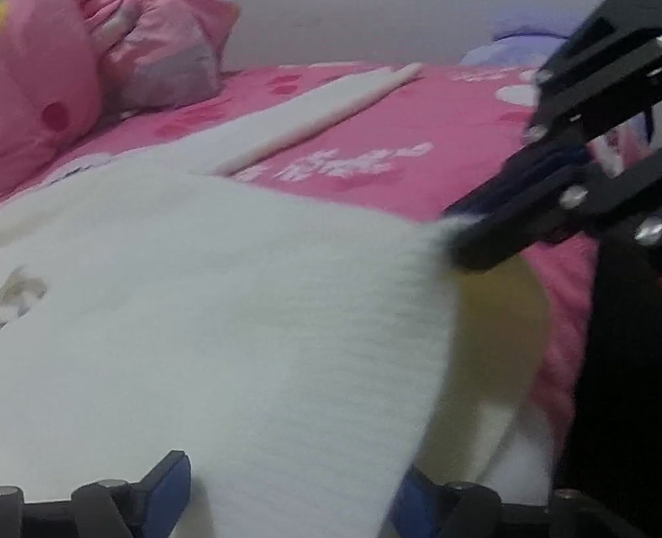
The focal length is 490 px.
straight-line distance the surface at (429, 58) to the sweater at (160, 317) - 137.8 centimeters
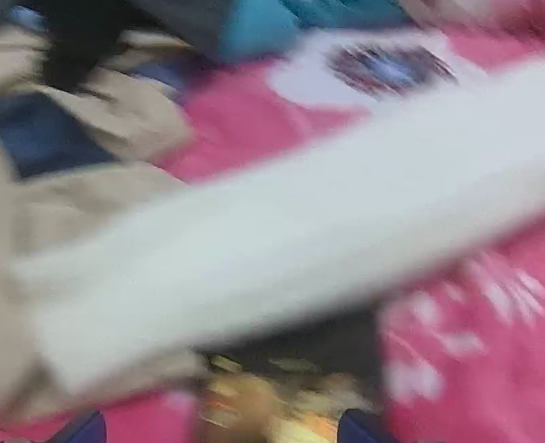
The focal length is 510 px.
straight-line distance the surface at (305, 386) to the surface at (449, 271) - 9.0 centimeters
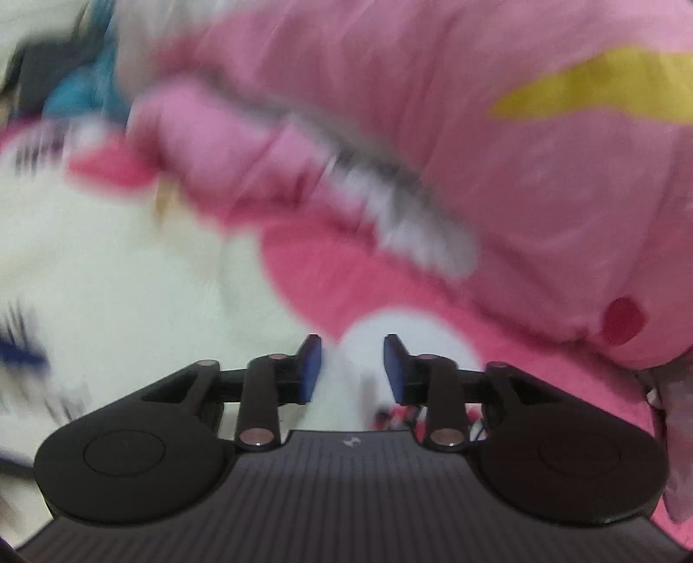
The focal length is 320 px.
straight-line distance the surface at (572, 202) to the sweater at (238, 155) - 22.8 centimeters
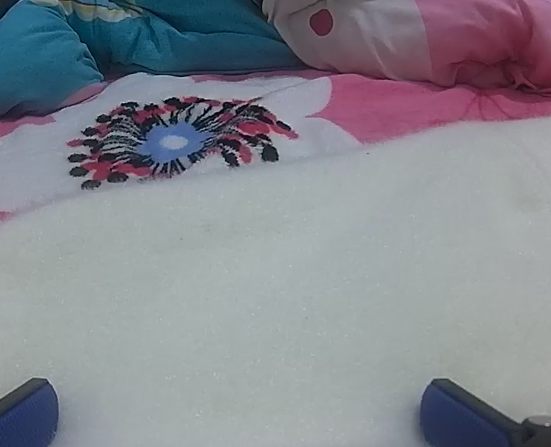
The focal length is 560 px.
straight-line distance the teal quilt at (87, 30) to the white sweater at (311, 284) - 31.0 centimeters
